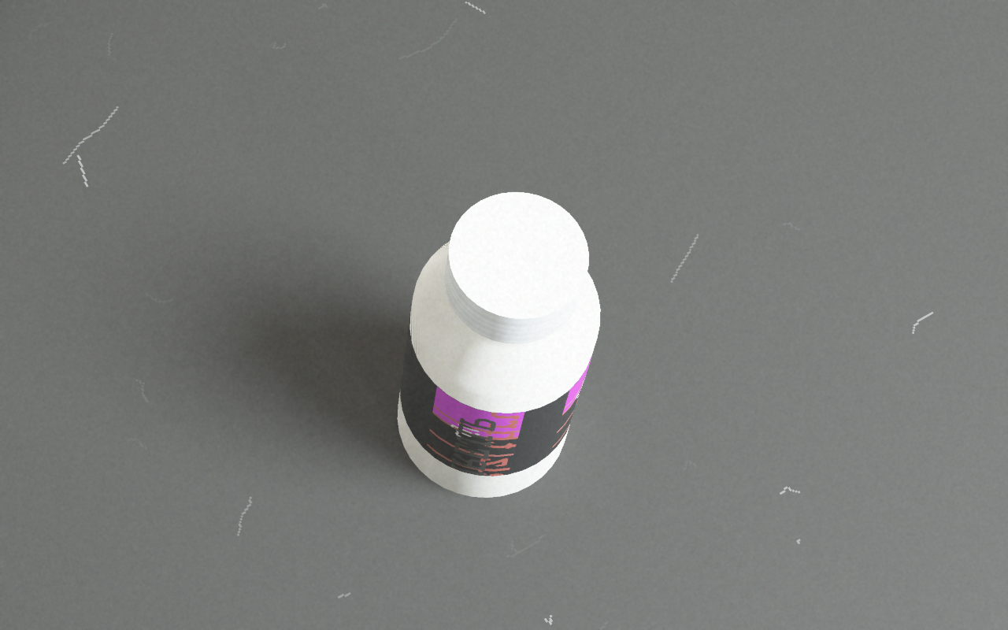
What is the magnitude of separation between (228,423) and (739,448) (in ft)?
0.415

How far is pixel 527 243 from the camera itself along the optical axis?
1.662ft

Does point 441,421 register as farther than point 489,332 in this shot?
Yes

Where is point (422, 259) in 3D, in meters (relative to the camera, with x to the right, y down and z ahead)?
(-0.021, -0.014, 0.605)

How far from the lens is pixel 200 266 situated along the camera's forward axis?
0.598m

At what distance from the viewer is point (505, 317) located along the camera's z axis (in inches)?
19.66

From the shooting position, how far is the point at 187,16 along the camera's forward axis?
2.061 ft

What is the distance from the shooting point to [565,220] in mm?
510

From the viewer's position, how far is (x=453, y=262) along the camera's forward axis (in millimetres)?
503

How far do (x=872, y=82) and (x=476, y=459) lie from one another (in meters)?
0.165

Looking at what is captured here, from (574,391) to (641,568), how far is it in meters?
0.059

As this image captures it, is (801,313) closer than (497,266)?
No

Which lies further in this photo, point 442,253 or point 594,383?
point 594,383

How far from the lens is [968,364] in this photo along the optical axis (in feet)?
1.991

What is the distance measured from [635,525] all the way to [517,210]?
0.349ft

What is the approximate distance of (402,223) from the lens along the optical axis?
60.9cm

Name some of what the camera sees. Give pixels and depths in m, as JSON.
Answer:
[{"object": "bottle", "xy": [498, 346], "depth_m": 0.512}]

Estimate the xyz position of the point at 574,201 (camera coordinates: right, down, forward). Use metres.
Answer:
(0.018, -0.029, 0.616)
